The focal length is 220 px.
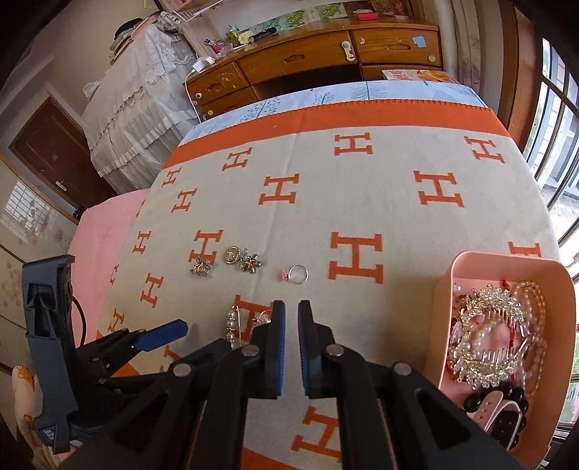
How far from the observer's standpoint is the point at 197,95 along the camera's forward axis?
2.796 ft

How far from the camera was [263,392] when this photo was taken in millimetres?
68

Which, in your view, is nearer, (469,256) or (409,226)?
(469,256)

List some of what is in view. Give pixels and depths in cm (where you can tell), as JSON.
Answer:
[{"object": "crystal comb", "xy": [490, 368]}, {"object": "pink-stone ring", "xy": [297, 274]}, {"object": "red ring", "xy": [262, 318]}, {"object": "wooden desk", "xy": [308, 58]}, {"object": "pink tray", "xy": [445, 325], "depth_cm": 9.6}]

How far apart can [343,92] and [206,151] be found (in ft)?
0.898

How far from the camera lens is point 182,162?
0.392m

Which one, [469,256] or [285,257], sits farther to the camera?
[285,257]

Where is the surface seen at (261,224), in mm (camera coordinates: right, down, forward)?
(-30, -26, 232)

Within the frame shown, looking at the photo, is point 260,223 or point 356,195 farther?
point 260,223

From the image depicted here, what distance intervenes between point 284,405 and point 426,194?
0.223 m

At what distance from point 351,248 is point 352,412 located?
5.81 inches

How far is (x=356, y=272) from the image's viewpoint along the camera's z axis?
17.3 cm

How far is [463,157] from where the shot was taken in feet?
0.576

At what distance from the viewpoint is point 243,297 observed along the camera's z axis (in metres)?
0.200

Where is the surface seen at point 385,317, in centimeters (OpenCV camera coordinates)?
(7.1, 5.1, 14.9)

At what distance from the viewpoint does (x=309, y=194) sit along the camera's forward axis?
22.7 centimetres

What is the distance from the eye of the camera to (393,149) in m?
0.214

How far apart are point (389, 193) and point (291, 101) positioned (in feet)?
0.961
